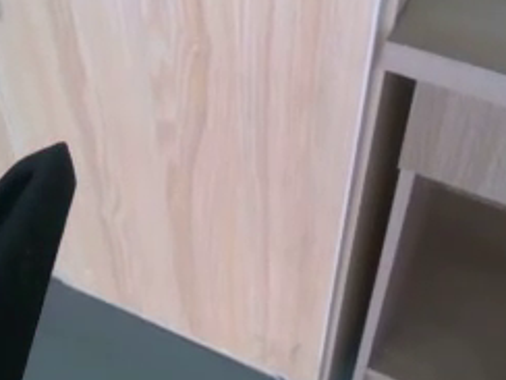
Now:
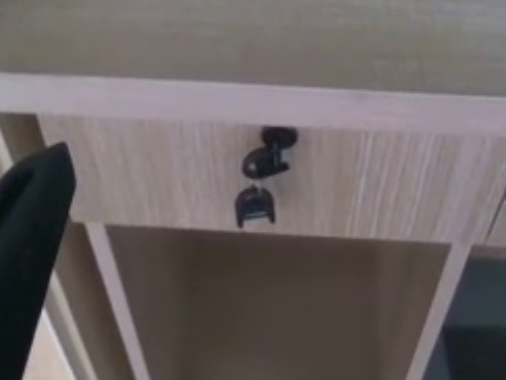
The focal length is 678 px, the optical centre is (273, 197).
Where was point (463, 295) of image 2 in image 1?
out of view
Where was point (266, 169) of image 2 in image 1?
out of view
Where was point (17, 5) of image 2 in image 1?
[425, 4]
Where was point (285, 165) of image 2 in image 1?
out of view
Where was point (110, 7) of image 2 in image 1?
[492, 21]
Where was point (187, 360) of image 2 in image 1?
[395, 318]
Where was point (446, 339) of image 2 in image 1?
out of view
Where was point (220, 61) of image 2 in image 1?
out of view
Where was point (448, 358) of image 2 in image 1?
out of view
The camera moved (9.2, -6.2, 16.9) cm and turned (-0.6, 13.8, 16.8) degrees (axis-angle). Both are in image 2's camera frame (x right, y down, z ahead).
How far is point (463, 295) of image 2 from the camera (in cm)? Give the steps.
In image 1: out of view, so can't triangulate
Estimated depth ≈ 106.6 cm
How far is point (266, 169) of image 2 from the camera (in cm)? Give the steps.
In image 1: out of view, so can't triangulate
Estimated depth ≈ 39.2 cm
